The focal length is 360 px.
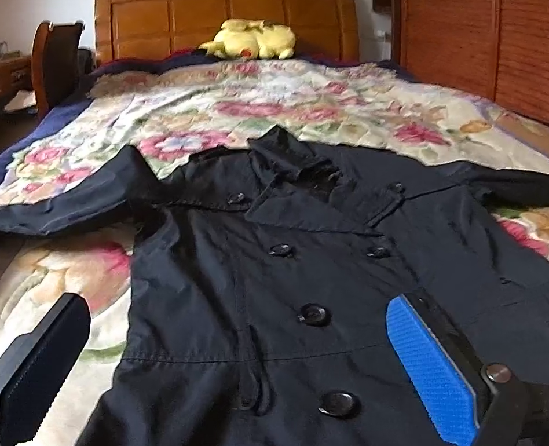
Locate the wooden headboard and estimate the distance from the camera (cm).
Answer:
[222,17], 158.3 cm

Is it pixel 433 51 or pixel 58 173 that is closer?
pixel 58 173

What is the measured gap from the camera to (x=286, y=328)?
27.4 cm

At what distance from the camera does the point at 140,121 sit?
834 mm

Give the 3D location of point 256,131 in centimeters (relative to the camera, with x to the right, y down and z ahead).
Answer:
(-3.8, -19.8, 76.1)

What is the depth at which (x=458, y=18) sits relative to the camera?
1074 mm

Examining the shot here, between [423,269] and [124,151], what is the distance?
38.0cm

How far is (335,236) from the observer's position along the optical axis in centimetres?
39.8

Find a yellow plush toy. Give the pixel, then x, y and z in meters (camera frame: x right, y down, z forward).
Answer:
(251, 39), at (-0.090, -0.842, 1.488)

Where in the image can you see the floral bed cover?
[304,103]

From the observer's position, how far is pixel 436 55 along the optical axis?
128.6 cm

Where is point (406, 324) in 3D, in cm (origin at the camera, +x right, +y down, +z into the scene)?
(4.1, 3.1, 10.1)

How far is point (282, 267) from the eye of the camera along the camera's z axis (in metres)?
0.343

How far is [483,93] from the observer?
3.469 feet

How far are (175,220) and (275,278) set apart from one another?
0.446 feet

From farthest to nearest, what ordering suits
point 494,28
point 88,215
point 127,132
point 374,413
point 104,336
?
1. point 494,28
2. point 127,132
3. point 88,215
4. point 104,336
5. point 374,413

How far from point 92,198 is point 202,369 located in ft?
0.902

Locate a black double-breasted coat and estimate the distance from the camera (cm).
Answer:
[304,271], 33.8 cm

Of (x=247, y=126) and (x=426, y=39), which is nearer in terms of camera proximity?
(x=247, y=126)

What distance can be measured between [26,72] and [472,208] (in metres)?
1.981

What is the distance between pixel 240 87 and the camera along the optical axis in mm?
1253
